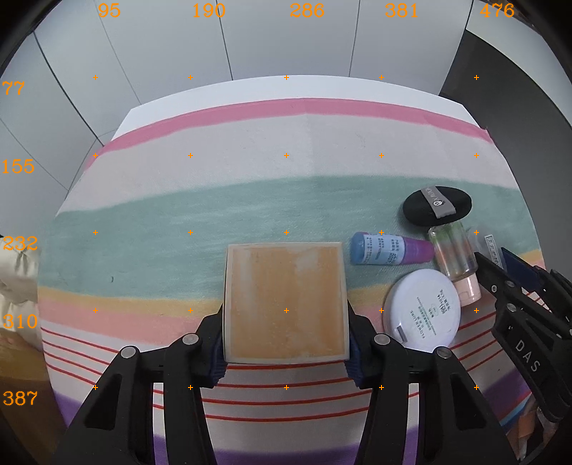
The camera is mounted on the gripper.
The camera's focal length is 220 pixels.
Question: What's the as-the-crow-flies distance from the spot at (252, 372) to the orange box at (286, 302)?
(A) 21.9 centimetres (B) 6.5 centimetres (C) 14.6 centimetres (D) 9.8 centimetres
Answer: (B) 6.5 centimetres

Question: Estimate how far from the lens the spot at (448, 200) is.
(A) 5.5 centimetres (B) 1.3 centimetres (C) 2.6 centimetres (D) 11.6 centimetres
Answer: (D) 11.6 centimetres

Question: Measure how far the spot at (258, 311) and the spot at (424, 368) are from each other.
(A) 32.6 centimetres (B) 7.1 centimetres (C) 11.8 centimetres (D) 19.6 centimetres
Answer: (B) 7.1 centimetres

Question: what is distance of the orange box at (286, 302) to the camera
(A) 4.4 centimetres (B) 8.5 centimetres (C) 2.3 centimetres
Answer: (B) 8.5 centimetres

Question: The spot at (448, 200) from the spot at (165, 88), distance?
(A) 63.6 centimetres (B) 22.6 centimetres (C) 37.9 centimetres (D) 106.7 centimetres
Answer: (D) 106.7 centimetres

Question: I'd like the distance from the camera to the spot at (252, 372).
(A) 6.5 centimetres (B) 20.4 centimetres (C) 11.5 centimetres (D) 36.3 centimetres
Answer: (C) 11.5 centimetres

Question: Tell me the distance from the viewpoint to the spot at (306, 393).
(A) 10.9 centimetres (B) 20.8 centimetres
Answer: (A) 10.9 centimetres

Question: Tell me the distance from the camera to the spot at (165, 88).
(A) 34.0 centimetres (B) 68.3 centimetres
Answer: (B) 68.3 centimetres

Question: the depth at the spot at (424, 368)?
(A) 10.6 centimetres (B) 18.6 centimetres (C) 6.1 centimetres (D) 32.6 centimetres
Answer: (C) 6.1 centimetres

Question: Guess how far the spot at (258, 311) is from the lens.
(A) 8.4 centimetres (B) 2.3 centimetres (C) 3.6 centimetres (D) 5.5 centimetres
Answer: (A) 8.4 centimetres

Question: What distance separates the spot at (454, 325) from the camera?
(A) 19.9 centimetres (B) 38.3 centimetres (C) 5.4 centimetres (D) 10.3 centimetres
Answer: (D) 10.3 centimetres

